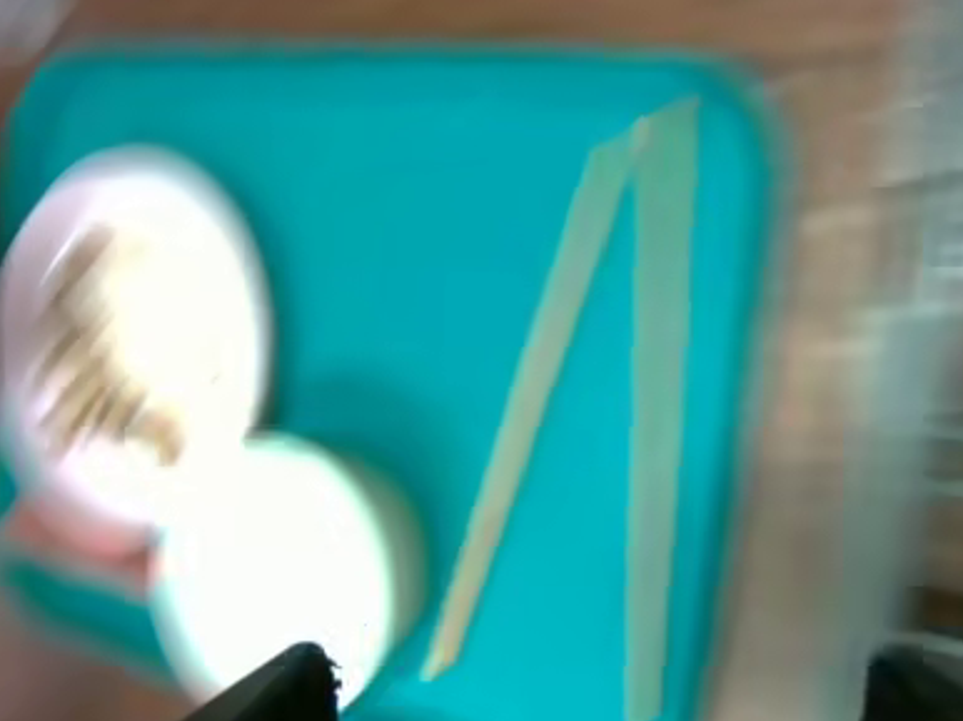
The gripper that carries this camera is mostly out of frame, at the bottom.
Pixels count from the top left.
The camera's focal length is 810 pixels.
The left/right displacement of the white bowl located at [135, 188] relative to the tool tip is 236 millimetres to the left.
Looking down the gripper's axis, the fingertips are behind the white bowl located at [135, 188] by 340 millimetres.
